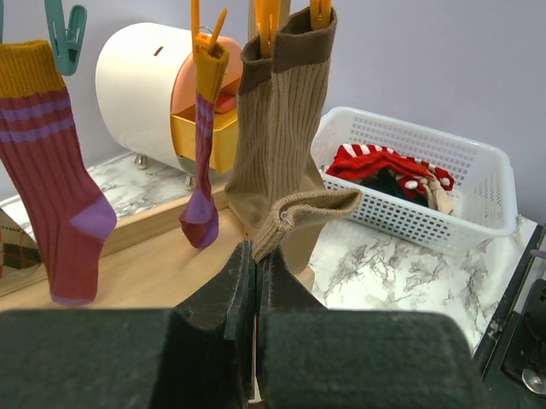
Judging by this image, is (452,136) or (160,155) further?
(452,136)

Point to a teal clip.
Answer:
(64, 35)

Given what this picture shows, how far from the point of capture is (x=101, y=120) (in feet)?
2.12

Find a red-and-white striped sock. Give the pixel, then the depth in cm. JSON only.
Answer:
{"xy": [375, 163], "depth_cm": 61.2}

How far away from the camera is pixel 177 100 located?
19.52 inches

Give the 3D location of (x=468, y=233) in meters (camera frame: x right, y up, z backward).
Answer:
(0.286, -0.037, -0.492)

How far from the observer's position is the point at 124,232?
50.0 cm

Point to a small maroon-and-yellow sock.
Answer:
[203,170]

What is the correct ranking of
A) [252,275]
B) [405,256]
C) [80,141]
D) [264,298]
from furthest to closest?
[80,141] → [405,256] → [252,275] → [264,298]

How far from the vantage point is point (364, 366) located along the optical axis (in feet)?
0.10

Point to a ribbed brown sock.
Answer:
[286, 128]

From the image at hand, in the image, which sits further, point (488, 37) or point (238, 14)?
point (238, 14)

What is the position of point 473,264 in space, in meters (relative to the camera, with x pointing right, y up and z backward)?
(0.331, -0.094, -0.556)

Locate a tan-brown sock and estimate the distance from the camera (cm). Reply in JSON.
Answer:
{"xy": [311, 209], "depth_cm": 13.3}

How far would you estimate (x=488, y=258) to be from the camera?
1.865 feet

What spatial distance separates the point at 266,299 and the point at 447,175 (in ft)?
2.12

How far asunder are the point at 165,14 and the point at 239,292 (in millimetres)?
698

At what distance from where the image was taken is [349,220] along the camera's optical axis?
0.61 meters

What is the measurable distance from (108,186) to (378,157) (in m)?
0.51

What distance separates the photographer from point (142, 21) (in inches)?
23.78

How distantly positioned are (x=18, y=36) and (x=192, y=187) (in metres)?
0.34

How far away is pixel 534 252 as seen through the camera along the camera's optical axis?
58.7cm

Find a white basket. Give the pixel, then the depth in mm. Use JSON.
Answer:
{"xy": [478, 205], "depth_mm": 610}
